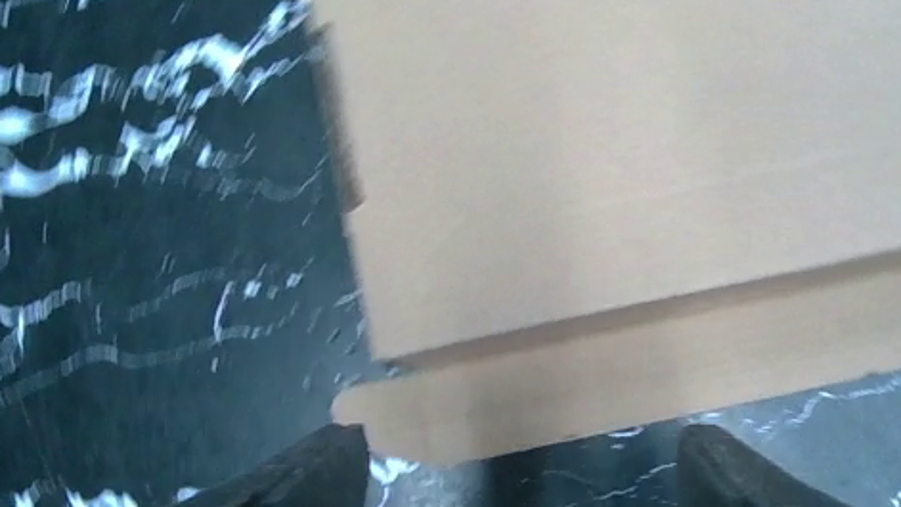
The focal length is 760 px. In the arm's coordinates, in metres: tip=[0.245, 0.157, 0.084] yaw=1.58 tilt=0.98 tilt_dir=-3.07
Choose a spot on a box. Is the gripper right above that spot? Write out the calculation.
Box: at (689, 154)
Going straight down, the gripper lands at: (542, 439)
Gap right in the picture ~ 0.040 m
Gap up in the picture ~ 0.071 m
Picture right, in the arm's axes = (cos(yaw), sin(yaw)) = (cos(1.58), sin(1.58)) = (-0.009, 1.000)
Picture up, in the arm's axes = (-sin(yaw), cos(yaw)) = (-1.000, -0.009)
Move = gap right * picture right + gap up * picture up = 0.040 * (-0.009, 1.000) + 0.071 * (-1.000, -0.009) = (-0.071, 0.039) m
Target = tip + move = (0.245, 0.157) + (-0.071, 0.039) = (0.174, 0.196) m
Length of the move = sqrt((-0.071)**2 + 0.039**2) = 0.081 m
Lined up (within 0.02 m)? 0.081 >= 0.02, so no
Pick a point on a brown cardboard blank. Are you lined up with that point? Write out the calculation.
Brown cardboard blank: at (769, 339)
Going straight down, the gripper lands at: (542, 439)
Gap right in the picture ~ 0.065 m
Gap up in the picture ~ 0.028 m
Picture right, in the arm's axes = (cos(yaw), sin(yaw)) = (cos(1.58), sin(1.58)) = (-0.009, 1.000)
Picture up, in the arm's axes = (-sin(yaw), cos(yaw)) = (-1.000, -0.009)
Move = gap right * picture right + gap up * picture up = 0.065 * (-0.009, 1.000) + 0.028 * (-1.000, -0.009) = (-0.029, 0.065) m
Target = tip + move = (0.245, 0.157) + (-0.029, 0.065) = (0.216, 0.222) m
Length of the move = sqrt((-0.029)**2 + 0.065**2) = 0.071 m
Lined up (within 0.02 m)? 0.071 >= 0.02, so no
